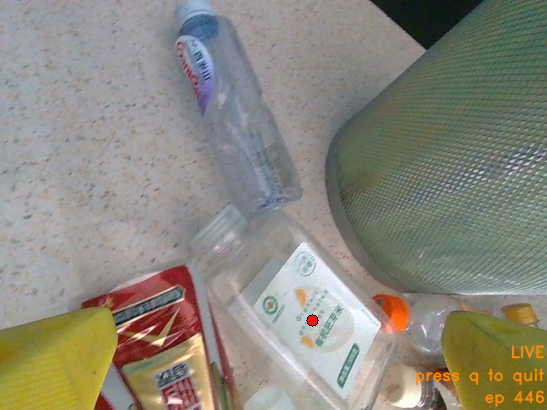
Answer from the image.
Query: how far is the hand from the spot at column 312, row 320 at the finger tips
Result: 5.3 inches
